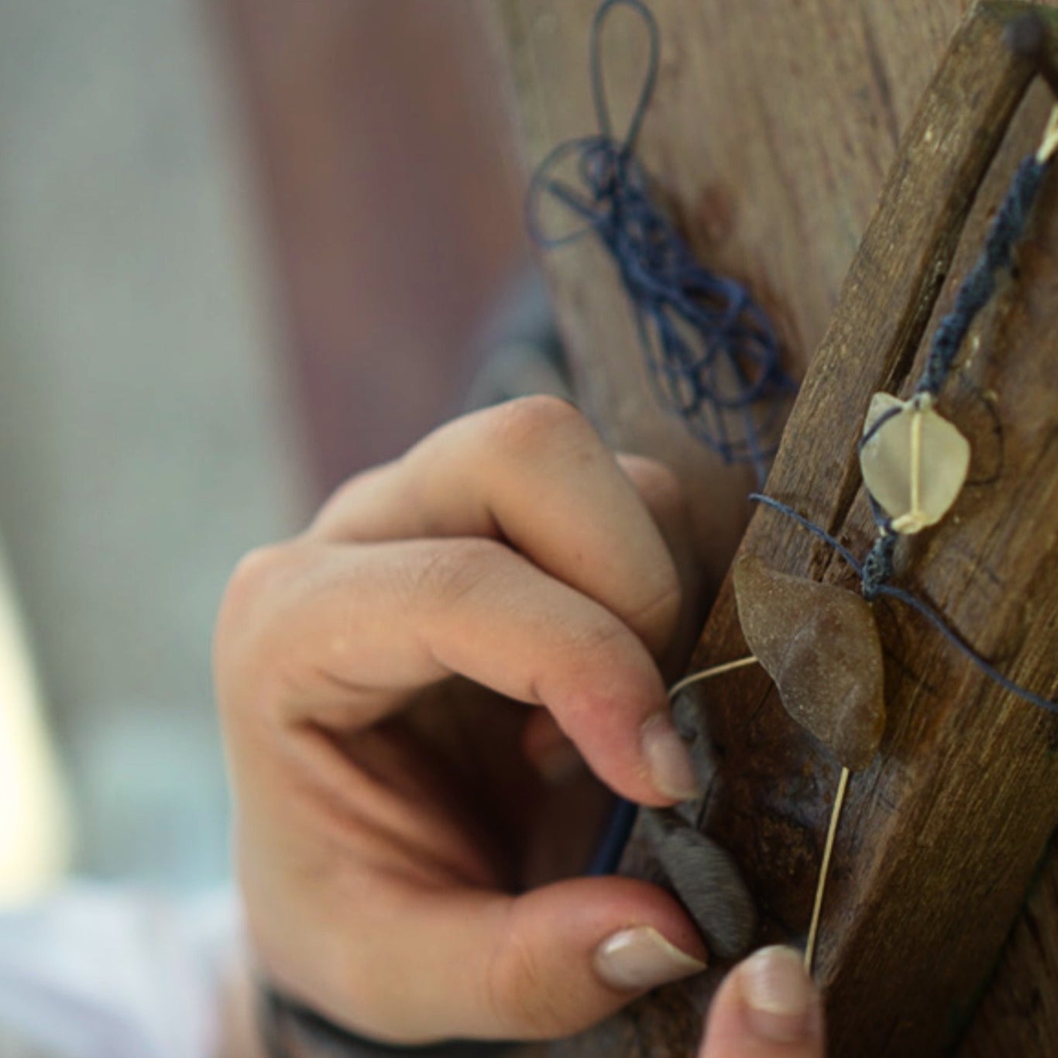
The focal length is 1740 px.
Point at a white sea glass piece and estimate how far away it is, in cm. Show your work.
Location: (912, 460)
Edge pixels: (891, 393), (926, 525)
Apparent size = sqrt((926 - 891)^2 + (525 - 393)^2) = 137 px
True size ≈ 1.7 cm
Depth = focal length * true size / apparent size = 1740 * 1.7 / 137 = 21.6 cm
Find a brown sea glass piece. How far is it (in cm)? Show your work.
Location: (816, 655)
Edge pixels: (751, 555), (875, 753)
Apparent size = sqrt((875 - 751)^2 + (753 - 555)^2) = 234 px
True size ≈ 3.0 cm
Depth = focal length * true size / apparent size = 1740 * 3.0 / 234 = 22.3 cm
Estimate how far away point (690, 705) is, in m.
0.267
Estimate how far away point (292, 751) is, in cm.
31.4
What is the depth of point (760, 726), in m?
0.250
